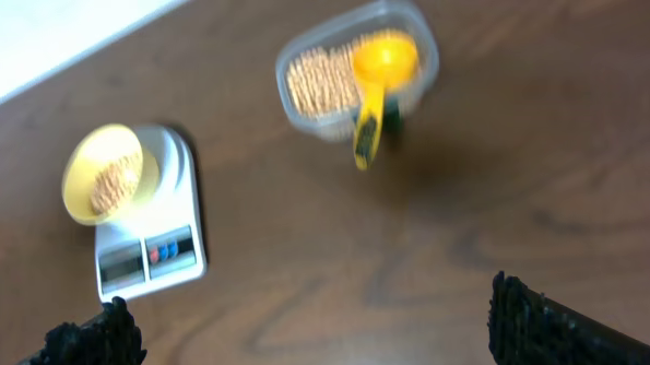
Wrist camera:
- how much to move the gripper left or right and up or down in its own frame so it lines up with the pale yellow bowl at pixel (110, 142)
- left 9.5 in / down 2.1 in
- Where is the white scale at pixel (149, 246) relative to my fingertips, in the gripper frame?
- left 7.4 in / down 6.5 in / forward 11.6 in
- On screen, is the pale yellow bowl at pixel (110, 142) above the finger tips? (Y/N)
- Y
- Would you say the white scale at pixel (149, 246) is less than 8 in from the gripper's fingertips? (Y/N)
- N
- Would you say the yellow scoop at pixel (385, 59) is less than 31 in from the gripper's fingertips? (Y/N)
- Y
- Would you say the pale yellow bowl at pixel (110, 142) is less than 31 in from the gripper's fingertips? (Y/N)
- Y
